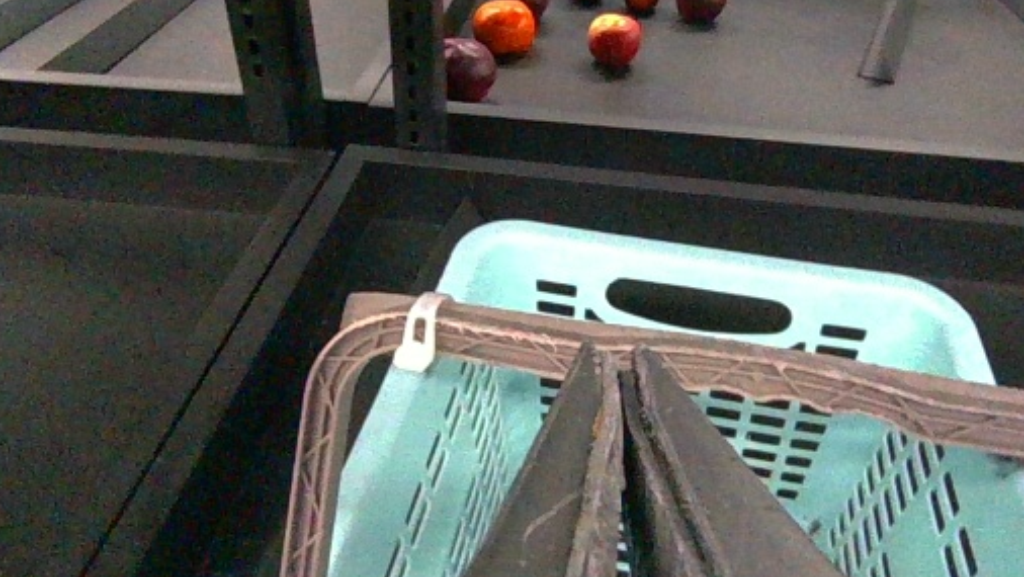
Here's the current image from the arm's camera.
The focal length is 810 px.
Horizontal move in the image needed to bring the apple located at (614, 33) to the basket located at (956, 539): right.
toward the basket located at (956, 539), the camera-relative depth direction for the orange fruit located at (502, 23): closer
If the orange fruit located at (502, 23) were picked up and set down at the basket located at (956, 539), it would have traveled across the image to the right.
